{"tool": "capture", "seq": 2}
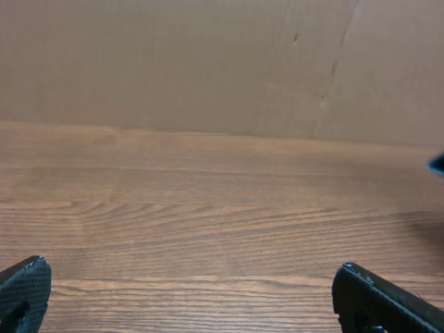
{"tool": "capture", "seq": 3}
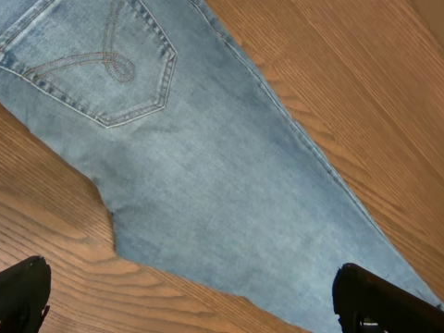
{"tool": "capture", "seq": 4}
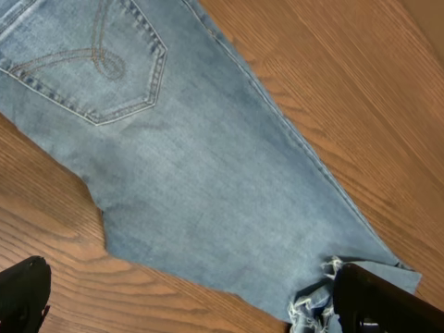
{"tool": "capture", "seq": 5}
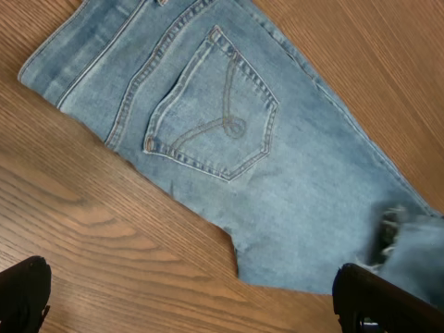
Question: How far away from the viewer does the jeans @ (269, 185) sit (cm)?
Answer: 37.8 cm

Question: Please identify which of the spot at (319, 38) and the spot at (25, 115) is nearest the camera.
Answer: The spot at (25, 115)

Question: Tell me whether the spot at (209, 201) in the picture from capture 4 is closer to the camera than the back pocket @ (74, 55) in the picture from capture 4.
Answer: No

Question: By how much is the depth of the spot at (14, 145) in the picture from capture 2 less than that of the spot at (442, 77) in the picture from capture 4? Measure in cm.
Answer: 8.3 cm

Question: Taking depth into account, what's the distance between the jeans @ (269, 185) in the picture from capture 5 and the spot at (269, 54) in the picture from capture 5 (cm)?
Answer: 15.5 cm

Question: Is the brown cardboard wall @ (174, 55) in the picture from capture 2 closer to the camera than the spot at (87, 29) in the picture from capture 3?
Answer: No

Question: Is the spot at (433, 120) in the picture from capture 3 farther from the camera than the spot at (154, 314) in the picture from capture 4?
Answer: Yes

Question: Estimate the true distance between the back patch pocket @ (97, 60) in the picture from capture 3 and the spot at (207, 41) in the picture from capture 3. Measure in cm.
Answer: 12.4 cm

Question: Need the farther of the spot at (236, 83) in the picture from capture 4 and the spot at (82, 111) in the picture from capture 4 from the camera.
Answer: The spot at (236, 83) in the picture from capture 4

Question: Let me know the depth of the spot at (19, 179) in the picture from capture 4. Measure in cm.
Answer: 26.7 cm

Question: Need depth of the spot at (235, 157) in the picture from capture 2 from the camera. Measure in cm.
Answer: 55.1 cm

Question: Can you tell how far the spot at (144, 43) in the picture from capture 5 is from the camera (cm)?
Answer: 29.4 cm

